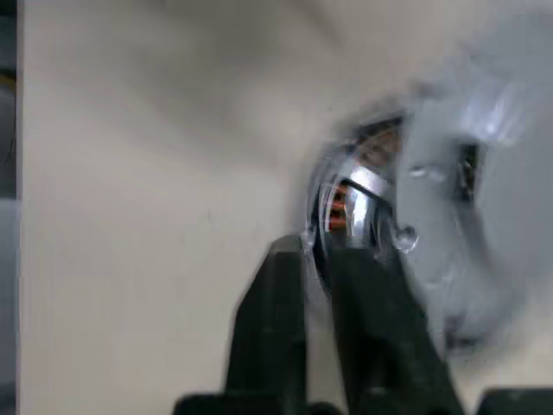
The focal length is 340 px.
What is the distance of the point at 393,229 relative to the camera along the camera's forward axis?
0.358 feet

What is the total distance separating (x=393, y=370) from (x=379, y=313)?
0.034 ft

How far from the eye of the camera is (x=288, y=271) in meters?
0.077

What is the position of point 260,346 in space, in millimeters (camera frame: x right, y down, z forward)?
(-2, 25, 60)

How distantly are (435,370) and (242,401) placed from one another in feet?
0.108

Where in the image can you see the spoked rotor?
[359, 185]

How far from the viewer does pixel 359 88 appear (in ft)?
0.494

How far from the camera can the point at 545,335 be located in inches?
5.21

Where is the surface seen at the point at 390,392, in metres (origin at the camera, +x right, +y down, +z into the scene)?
(0.019, 0.030, 0.055)

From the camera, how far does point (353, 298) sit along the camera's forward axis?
0.069 m

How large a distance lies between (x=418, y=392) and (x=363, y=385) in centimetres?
1.3

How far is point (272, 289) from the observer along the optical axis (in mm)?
72

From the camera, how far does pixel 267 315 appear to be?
2.58 inches

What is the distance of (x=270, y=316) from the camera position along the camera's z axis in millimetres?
65
